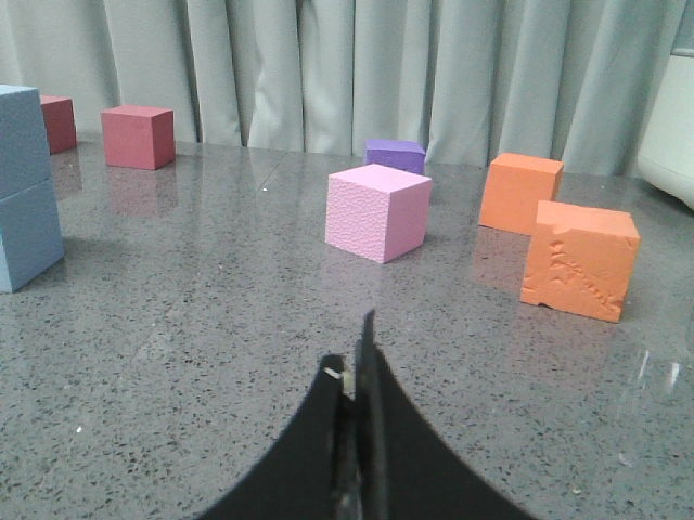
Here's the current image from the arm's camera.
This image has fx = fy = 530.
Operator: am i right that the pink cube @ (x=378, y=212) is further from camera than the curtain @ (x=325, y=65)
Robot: no
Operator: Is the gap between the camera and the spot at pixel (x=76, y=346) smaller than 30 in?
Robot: yes
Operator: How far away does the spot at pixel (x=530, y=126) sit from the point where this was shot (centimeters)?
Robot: 72.6 cm
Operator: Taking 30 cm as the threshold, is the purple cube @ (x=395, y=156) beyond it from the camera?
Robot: yes
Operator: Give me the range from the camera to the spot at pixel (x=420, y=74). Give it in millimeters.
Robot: 710 mm
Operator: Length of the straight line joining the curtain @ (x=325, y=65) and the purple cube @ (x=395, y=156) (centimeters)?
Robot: 25.3 cm
